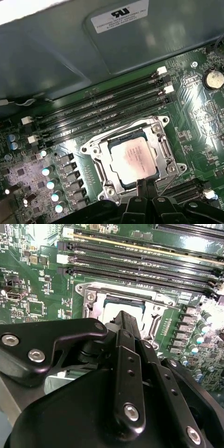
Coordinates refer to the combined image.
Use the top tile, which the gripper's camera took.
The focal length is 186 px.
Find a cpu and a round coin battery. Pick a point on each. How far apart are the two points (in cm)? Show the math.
Cpu: at (131, 160), depth ≈ 19.5 cm
Round coin battery: at (214, 79), depth ≈ 20.0 cm
Offset across the image ≈ 12.4 cm
Depth offset = 20.0 - 19.5 = 0.5 cm
Total distance = √(offset across the image² + depth offset²) = √(12.4² + 0.5²) = 12.4 cm
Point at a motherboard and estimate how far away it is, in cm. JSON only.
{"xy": [206, 117], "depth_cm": 20.5}
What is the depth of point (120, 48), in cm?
13.7
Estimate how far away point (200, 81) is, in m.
0.21
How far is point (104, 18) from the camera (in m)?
0.09
